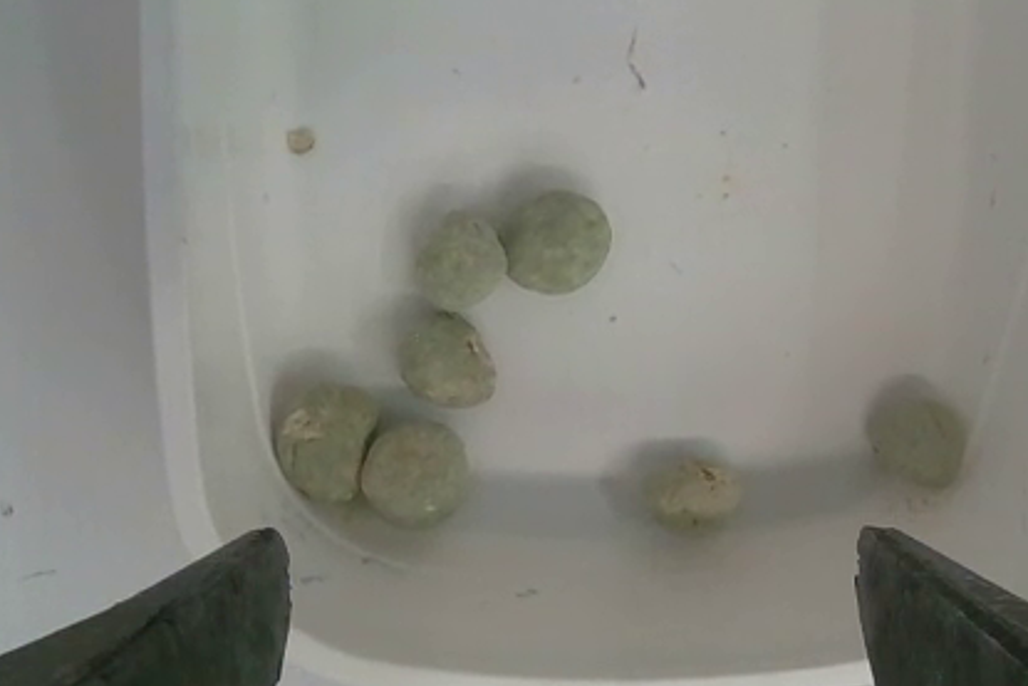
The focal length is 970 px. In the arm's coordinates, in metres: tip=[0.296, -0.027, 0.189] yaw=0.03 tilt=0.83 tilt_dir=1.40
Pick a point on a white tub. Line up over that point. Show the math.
White tub: at (855, 82)
Where the gripper would land: (469, 460)
Error right in the image ≈ 0.138 m
Error up in the image ≈ 0.128 m
Image right, in the arm's axes = (cos(yaw), sin(yaw)) = (cos(0.03), sin(0.03)) = (1.000, 0.030)
Image up, in the arm's axes = (-sin(yaw), cos(yaw)) = (-0.030, 1.000)
Move = error right · image right + error up · image up = 0.138 · (1.000, 0.030) + 0.128 · (-0.030, 1.000) = (0.134, 0.132) m
New position = tip + move = (0.296, -0.027) + (0.134, 0.132) = (0.430, 0.105) m
Length of the move = √(0.134² + 0.132²) = 0.188 m
Lined up to begin with (within 0.02 m)? 0.188 ≥ 0.02, so no
